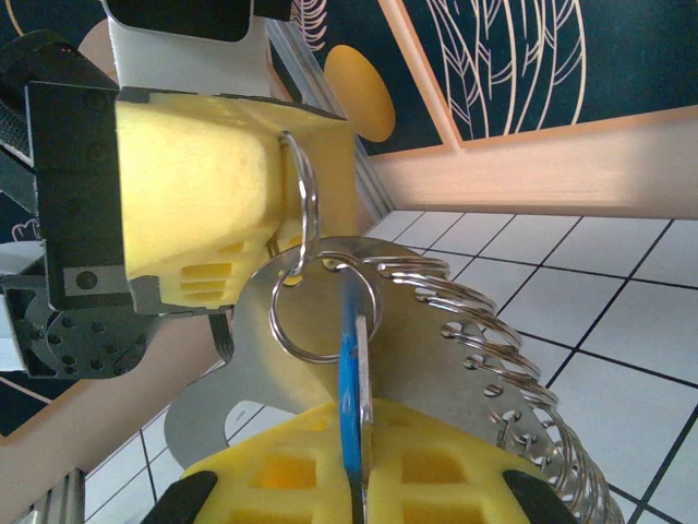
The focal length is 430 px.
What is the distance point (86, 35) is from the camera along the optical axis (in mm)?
635

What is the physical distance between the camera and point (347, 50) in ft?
2.317

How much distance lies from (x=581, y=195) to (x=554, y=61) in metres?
0.175

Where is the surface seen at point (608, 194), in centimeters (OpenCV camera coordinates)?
(31.8, -8.8, 52.3)

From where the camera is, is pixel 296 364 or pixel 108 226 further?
pixel 108 226

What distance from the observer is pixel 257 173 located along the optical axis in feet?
0.230

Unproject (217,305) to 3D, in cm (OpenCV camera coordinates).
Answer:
(-3.2, 0.9, 10.4)

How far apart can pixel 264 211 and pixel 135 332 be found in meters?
0.178

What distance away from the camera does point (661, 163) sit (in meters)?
0.452

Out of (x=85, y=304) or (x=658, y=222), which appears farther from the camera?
(x=658, y=222)

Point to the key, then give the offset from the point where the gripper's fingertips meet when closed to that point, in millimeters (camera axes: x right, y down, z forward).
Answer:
[349,349], offset (-2, -21, -23)

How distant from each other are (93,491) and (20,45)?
64.4 centimetres

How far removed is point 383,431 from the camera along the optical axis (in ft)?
0.246

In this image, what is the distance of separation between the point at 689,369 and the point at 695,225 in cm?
18.5

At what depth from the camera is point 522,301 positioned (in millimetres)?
474

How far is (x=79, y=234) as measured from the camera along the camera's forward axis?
4.97 inches

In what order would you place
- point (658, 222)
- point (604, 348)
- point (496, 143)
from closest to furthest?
point (604, 348)
point (658, 222)
point (496, 143)

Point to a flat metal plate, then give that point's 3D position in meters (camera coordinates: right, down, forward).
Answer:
(468, 376), at (0.026, 0.024, 0.093)

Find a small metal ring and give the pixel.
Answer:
(275, 317)

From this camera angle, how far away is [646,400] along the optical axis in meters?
0.322
